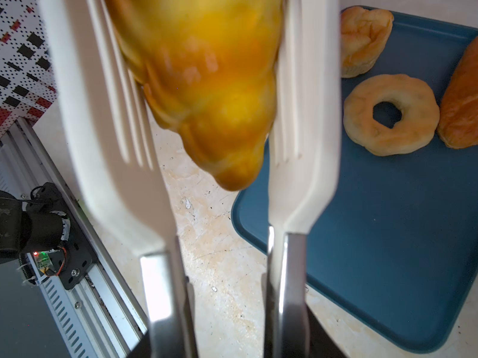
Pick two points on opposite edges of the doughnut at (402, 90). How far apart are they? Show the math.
Real span: about 9.9 cm
Opposite edges: (386, 74), (395, 154)
Apparent span = sqrt((395 - 386)^2 + (154 - 74)^2) = 81 px
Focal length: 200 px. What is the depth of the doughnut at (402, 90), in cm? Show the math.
Depth = focal length * real span / apparent span = 200 * 9.9 / 81 = 24.4 cm
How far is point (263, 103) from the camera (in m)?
0.068
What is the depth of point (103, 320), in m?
0.325
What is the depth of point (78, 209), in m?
0.383
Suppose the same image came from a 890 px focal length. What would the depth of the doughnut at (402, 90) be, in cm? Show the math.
Depth = focal length * real span / apparent span = 890 * 9.9 / 81 = 108.8 cm
